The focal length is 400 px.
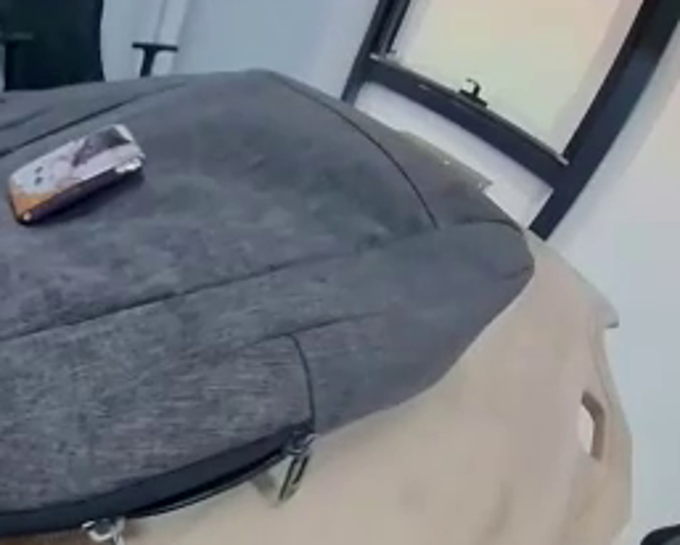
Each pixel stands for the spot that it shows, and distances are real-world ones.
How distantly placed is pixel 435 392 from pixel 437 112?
5.116ft

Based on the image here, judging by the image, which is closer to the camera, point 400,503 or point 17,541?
point 17,541

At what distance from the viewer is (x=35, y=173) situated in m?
0.169

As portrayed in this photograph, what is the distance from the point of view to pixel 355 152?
0.775 feet

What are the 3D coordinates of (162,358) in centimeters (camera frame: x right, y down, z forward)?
(-5.6, 2.7, 12.1)

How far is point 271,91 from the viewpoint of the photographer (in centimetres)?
26.3

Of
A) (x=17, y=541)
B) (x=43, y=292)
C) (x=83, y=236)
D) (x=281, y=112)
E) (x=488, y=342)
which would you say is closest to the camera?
(x=17, y=541)

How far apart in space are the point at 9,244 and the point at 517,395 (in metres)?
0.349

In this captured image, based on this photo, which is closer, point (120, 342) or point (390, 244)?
point (120, 342)

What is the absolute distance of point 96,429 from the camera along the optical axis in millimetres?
91

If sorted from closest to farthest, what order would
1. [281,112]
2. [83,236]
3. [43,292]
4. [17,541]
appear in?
[17,541] < [43,292] < [83,236] < [281,112]

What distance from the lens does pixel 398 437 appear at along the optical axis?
20.7 cm

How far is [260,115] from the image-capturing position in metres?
0.244

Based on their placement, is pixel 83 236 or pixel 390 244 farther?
pixel 390 244

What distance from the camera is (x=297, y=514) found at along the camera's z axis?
0.462 ft

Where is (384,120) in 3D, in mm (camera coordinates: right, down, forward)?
(199, -606, 1752)

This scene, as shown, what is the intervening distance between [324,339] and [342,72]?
5.746ft

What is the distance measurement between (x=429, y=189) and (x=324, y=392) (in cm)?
13.5

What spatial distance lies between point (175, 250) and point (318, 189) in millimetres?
83

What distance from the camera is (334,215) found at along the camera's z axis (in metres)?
0.212

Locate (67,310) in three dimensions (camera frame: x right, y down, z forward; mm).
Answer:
(-94, 9, 120)

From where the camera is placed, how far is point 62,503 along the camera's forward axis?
3.01 inches

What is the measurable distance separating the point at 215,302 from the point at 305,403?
5.3 centimetres
